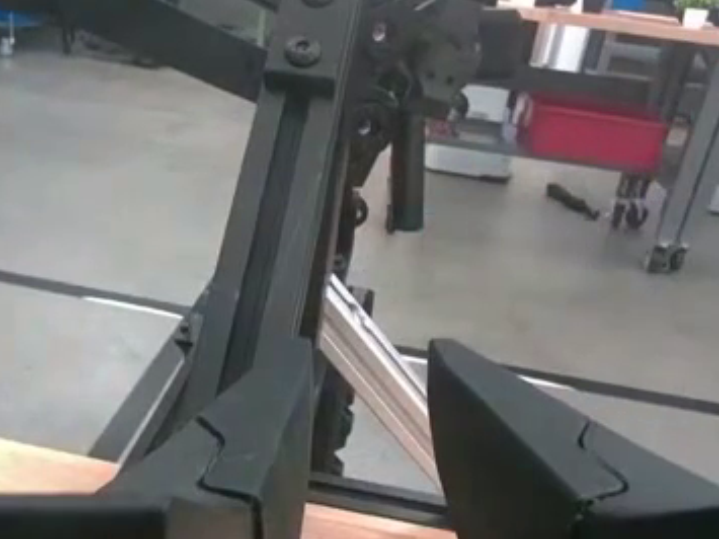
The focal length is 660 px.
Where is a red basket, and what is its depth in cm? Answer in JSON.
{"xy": [578, 132], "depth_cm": 275.9}
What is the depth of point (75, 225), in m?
2.671
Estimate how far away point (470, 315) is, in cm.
234.9
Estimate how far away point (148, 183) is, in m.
3.221
